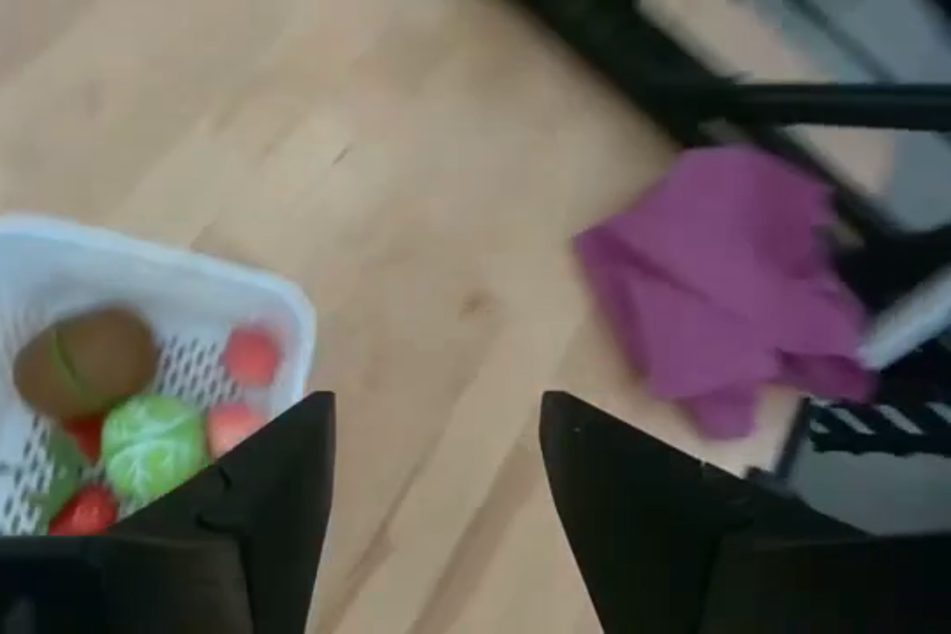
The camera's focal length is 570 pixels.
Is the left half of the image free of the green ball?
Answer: No.
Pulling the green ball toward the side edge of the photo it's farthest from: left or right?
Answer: Right.
